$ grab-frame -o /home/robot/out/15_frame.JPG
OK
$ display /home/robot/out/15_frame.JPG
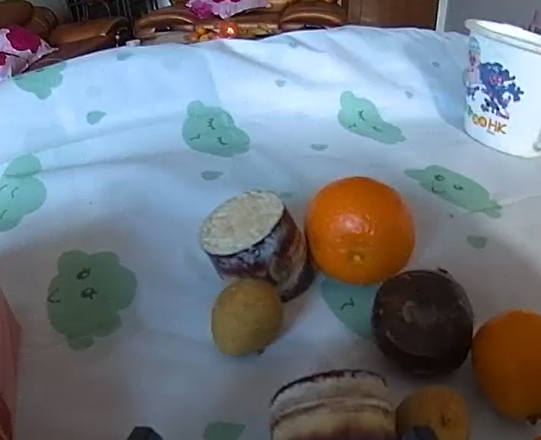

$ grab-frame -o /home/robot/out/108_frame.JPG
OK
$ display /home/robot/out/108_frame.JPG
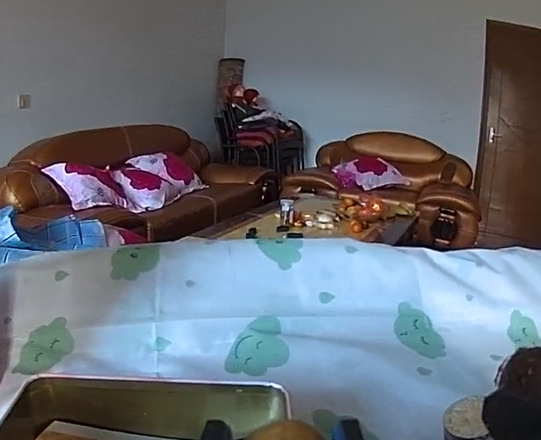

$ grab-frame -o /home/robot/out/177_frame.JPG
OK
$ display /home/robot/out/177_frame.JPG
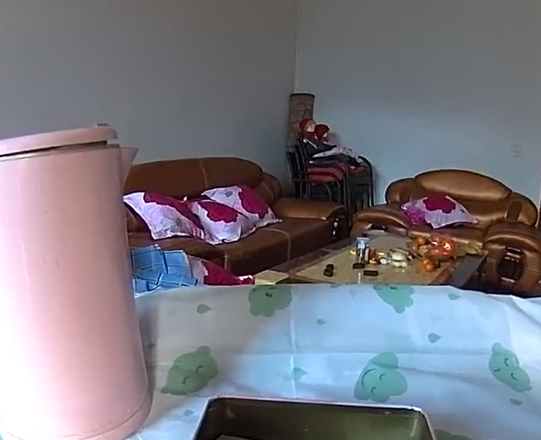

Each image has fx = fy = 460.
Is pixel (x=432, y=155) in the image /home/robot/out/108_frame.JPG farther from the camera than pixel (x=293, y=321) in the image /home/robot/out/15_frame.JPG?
yes
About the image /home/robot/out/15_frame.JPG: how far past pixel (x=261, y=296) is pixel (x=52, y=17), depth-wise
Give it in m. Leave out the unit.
2.963
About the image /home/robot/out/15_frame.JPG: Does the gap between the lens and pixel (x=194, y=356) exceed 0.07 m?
yes
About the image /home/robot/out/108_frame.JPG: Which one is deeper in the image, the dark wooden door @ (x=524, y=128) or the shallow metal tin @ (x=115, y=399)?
dark wooden door
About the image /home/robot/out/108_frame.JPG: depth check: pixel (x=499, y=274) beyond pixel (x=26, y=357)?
yes
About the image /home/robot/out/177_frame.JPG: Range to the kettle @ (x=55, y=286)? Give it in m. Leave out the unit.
0.275
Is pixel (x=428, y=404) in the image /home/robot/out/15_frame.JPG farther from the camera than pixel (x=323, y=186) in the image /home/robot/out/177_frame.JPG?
no
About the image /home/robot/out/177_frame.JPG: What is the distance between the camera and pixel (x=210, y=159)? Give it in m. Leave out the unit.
3.467
